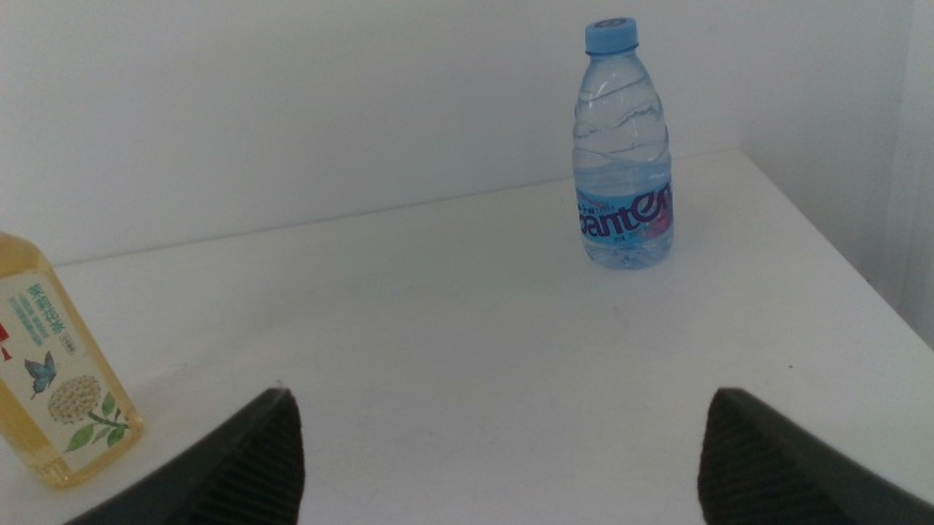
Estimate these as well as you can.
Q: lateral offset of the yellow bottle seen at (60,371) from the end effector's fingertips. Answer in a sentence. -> Measured left/right from the fingertips, the yellow bottle seen at (60,371) sits 22.8 centimetres to the left.
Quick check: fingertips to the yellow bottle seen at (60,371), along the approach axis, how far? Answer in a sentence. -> Moving straight along its axis, the tool tip reaches the level of the yellow bottle seen at (60,371) after 21.6 centimetres.
